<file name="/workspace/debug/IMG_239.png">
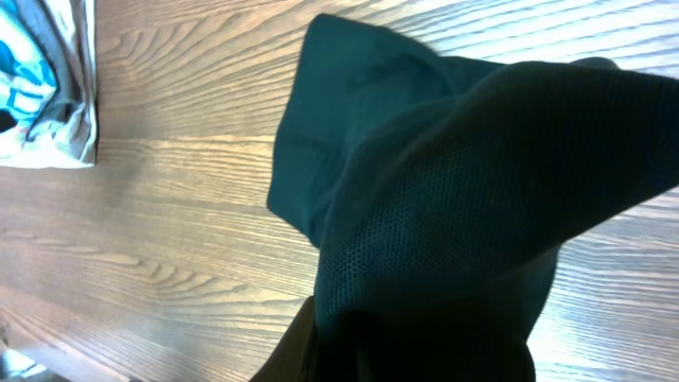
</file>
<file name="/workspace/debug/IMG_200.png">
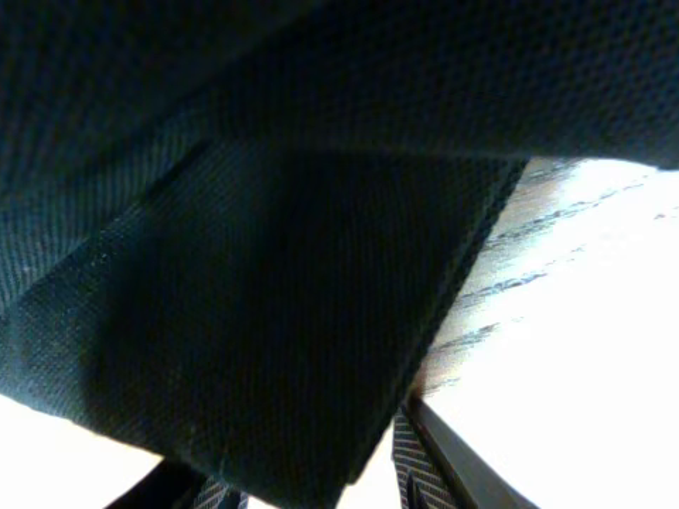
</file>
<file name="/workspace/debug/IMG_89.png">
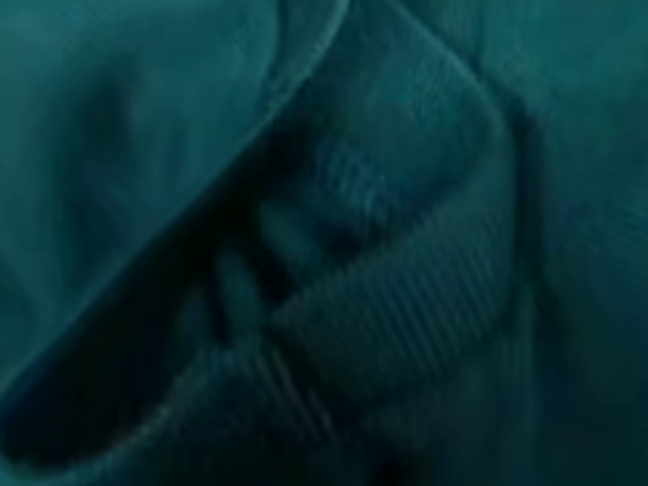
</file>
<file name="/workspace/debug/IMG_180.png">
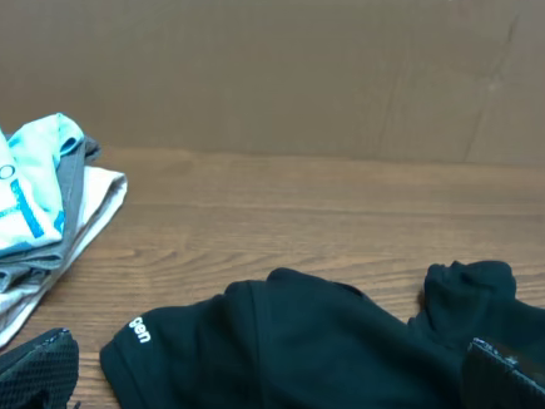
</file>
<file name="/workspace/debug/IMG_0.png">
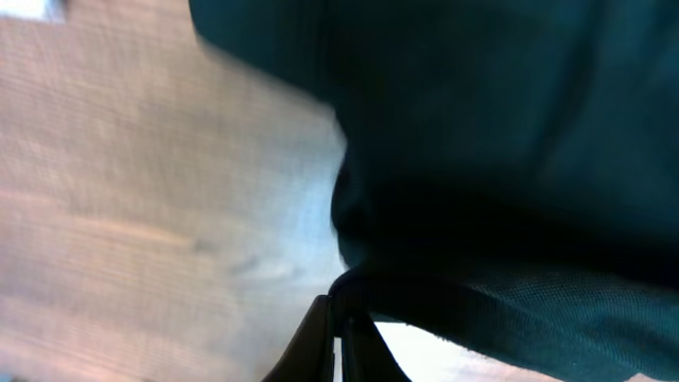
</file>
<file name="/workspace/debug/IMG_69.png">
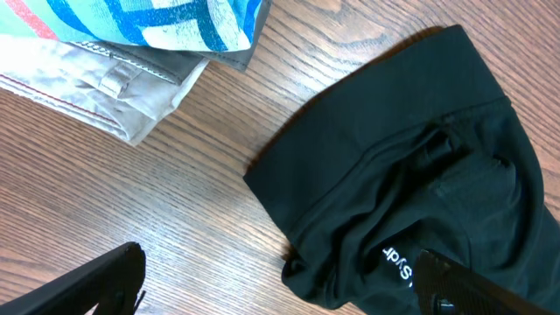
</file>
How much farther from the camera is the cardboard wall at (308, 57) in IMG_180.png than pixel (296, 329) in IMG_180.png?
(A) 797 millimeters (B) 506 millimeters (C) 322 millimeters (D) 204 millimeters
C
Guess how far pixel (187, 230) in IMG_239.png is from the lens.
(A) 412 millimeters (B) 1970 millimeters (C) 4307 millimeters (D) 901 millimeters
A
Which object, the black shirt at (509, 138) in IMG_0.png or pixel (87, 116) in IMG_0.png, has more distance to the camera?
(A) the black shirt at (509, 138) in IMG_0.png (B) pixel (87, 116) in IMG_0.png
B
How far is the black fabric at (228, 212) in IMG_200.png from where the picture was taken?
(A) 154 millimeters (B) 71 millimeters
B
